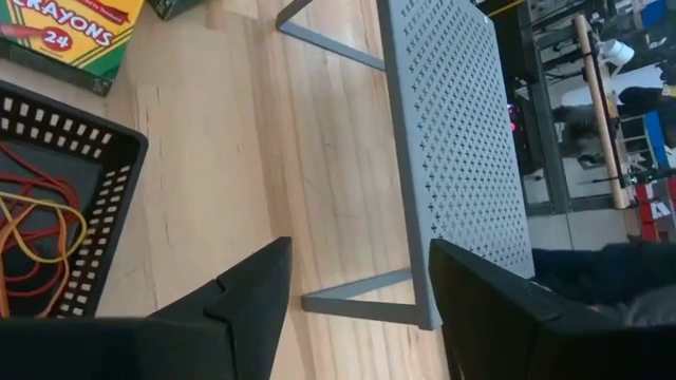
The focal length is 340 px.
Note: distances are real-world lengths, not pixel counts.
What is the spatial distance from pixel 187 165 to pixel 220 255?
0.282 feet

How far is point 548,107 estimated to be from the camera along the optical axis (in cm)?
229.5

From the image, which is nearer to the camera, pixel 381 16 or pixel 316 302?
pixel 381 16

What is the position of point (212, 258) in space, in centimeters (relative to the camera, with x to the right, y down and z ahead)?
(-11.0, 5.7, 30.2)

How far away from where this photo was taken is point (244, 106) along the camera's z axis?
1.138ft

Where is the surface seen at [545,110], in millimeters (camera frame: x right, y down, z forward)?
(1416, -565, 2286)

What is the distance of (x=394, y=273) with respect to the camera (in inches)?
18.56

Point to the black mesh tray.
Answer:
(110, 182)

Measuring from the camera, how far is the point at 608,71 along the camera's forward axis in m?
2.35

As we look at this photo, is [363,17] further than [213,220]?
Yes

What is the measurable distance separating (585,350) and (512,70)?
8.366 feet

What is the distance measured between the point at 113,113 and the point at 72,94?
0.03m

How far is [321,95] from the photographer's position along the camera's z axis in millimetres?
426

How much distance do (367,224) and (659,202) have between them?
3.17 metres

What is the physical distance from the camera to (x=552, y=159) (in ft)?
7.55

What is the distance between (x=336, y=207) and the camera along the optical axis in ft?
1.36

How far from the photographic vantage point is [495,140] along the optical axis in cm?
38.3

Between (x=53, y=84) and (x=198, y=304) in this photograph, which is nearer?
(x=198, y=304)
